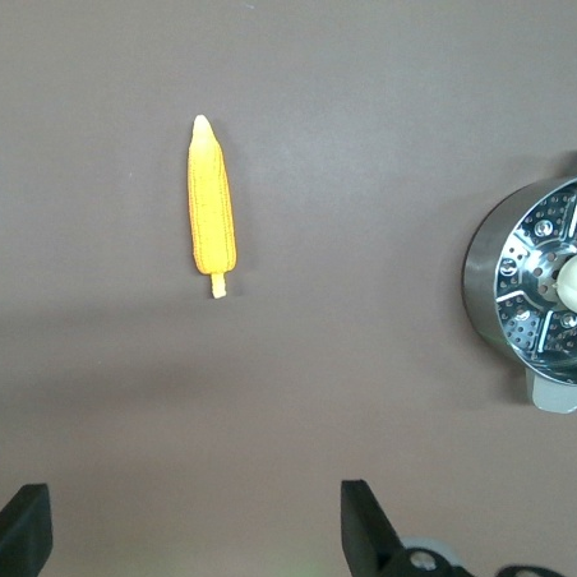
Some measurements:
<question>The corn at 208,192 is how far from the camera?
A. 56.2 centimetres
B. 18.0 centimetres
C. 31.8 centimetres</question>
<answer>A</answer>
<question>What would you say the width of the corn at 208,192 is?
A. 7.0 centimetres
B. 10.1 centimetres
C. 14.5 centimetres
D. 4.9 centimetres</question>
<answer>D</answer>
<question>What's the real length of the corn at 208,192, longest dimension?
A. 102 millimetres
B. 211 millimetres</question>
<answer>B</answer>
